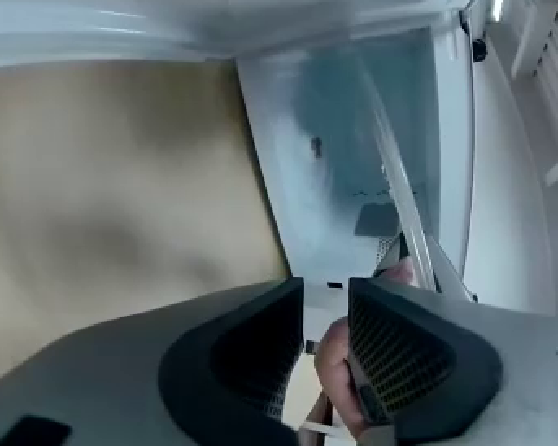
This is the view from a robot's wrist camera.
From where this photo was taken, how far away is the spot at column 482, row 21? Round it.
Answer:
Roughly 83 in.
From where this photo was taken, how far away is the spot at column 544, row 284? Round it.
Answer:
Roughly 71 in.
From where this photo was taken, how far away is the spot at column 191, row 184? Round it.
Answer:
Roughly 9 in.
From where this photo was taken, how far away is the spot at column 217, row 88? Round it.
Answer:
Roughly 10 in.
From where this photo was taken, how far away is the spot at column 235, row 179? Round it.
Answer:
Roughly 12 in.
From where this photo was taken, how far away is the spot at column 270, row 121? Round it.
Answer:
Roughly 11 in.
